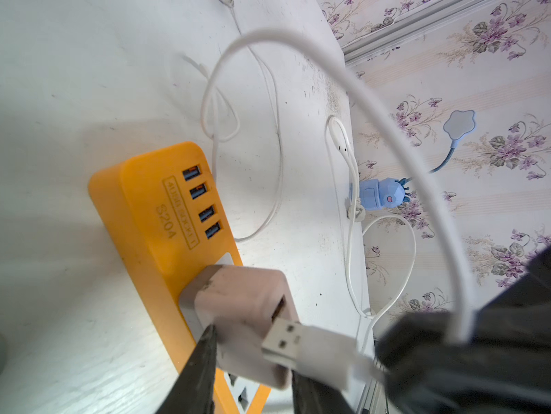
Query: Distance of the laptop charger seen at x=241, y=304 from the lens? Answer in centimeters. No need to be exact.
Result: 8 cm
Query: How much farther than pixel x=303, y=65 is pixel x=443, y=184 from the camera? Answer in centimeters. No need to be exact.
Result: 24 cm
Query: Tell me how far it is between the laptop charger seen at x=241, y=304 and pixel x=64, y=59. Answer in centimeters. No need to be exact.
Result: 13 cm
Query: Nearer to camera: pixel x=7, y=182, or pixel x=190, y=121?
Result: Pixel x=7, y=182
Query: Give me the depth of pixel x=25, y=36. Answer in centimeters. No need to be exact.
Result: 8 cm
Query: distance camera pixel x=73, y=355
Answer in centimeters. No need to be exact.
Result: 9 cm
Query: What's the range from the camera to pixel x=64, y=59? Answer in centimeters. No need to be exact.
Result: 9 cm
